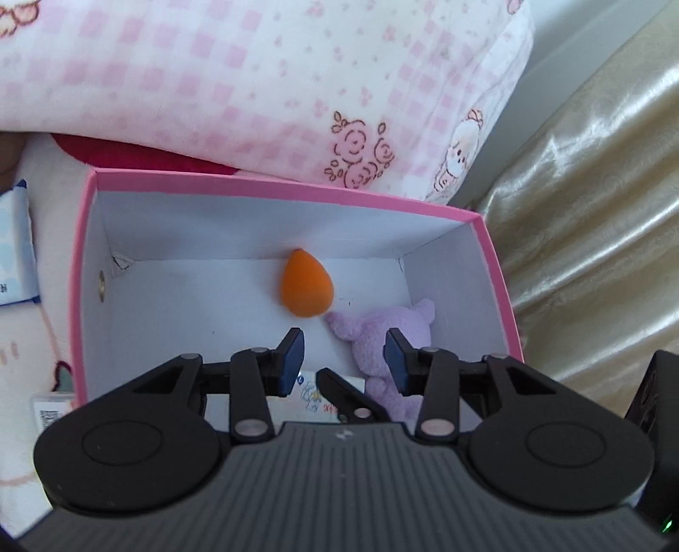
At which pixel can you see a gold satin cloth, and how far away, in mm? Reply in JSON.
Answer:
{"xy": [594, 221], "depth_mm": 459}

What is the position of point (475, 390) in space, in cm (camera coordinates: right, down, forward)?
(4.4, 4.2, 9.1)

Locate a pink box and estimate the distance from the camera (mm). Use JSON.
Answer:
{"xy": [80, 263], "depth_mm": 93}

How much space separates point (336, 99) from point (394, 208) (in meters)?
0.115

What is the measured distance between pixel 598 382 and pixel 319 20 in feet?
2.269

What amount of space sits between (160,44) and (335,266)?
0.231 meters

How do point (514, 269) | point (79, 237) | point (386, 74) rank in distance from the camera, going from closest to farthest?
point (79, 237) → point (386, 74) → point (514, 269)

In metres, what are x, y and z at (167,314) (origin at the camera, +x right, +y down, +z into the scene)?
(-0.123, 0.036, 0.196)

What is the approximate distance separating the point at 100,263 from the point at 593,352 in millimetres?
699

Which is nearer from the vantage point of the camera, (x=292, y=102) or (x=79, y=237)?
(x=79, y=237)

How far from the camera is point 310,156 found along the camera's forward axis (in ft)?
0.892

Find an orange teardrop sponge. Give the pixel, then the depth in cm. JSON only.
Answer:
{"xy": [306, 283], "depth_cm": 23.7}

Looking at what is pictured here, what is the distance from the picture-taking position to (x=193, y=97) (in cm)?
17.5

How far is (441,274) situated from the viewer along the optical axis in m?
0.297

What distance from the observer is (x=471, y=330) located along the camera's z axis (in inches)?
10.50

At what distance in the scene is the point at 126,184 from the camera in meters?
0.115

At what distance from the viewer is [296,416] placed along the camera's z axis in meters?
0.201

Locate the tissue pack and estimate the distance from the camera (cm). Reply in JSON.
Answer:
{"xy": [314, 401], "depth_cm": 21.1}

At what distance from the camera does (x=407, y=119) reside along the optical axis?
0.950 feet

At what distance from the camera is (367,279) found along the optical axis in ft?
1.005

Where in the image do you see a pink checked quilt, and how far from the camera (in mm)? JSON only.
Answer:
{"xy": [263, 85], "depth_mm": 203}

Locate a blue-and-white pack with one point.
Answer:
(15, 251)

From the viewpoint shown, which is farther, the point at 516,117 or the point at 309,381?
the point at 516,117
